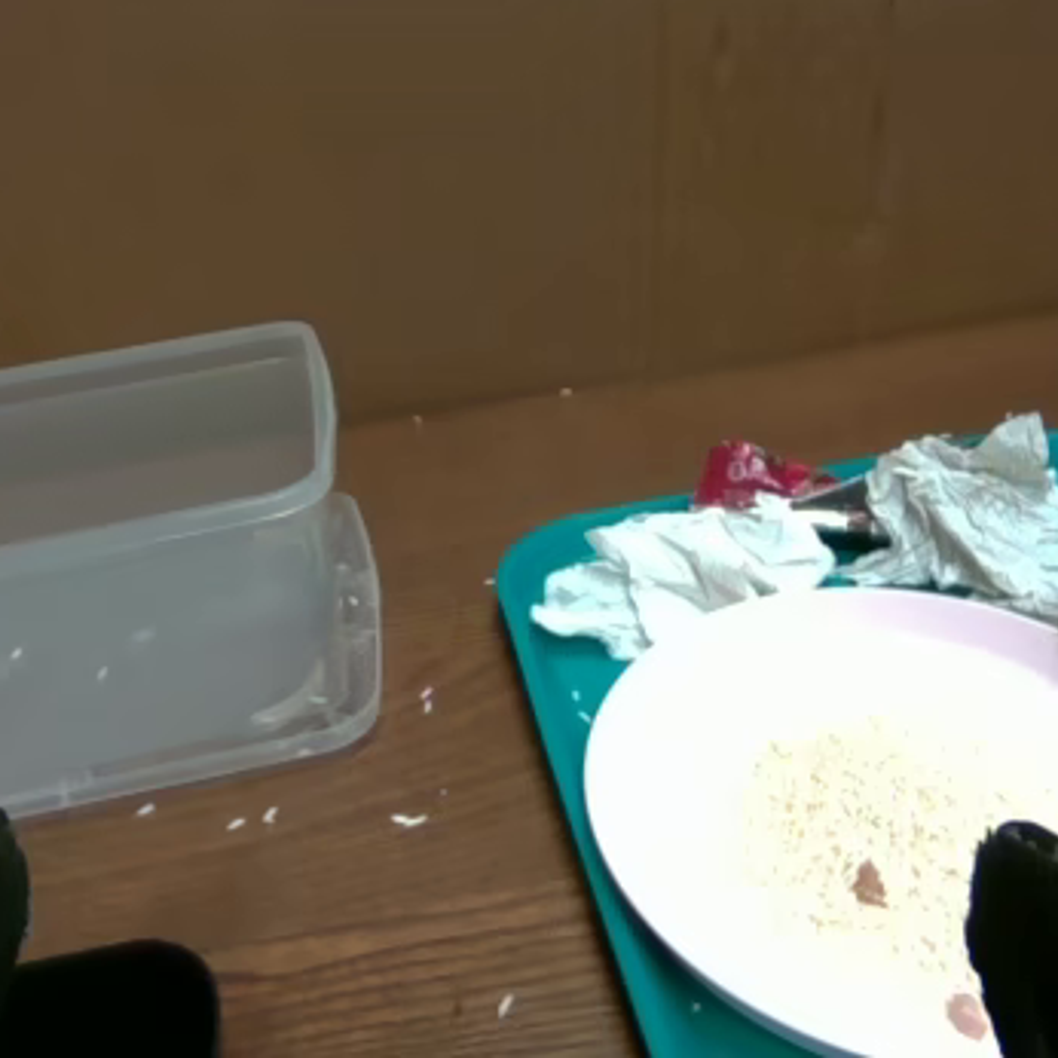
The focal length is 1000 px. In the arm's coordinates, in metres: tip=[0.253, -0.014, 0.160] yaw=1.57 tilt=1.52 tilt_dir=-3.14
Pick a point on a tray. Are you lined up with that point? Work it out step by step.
Tray: pixel (677, 1010)
Going straight down, the gripper lands: below the picture
Offset right in the picture ~ 0.030 m
Offset up in the picture ~ 0.095 m
Picture right, in the arm's axes = (cos(yaw), sin(yaw)) = (cos(1.57), sin(1.57)) = (0.001, 1.000)
Picture up, in the arm's axes = (-sin(yaw), cos(yaw)) = (-1.000, 0.001)
Move = offset right * picture right + offset up * picture up = 0.030 * (0.001, 1.000) + 0.095 * (-1.000, 0.001) = (-0.095, 0.030) m
Target = tip + move = (0.253, -0.014) + (-0.095, 0.030) = (0.158, 0.016) m
Distance to move = sqrt((-0.095)**2 + 0.030**2) = 0.100 m
Lined up (within 0.02 m)? 0.100 >= 0.02, so no
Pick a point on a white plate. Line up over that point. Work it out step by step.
White plate: pixel (793, 662)
Going straight down, the gripper lands: below the picture
Offset right in the picture ~ 0.091 m
Offset up in the picture ~ 0.222 m
Picture right, in the arm's axes = (cos(yaw), sin(yaw)) = (cos(1.57), sin(1.57)) = (0.001, 1.000)
Picture up, in the arm's axes = (-sin(yaw), cos(yaw)) = (-1.000, 0.001)
Move = offset right * picture right + offset up * picture up = 0.091 * (0.001, 1.000) + 0.222 * (-1.000, 0.001) = (-0.222, 0.091) m
Target = tip + move = (0.253, -0.014) + (-0.222, 0.091) = (0.031, 0.077) m
Distance to move = sqrt((-0.222)**2 + 0.091**2) = 0.240 m
Already lined up (within 0.02 m)? 0.240 >= 0.02, so no
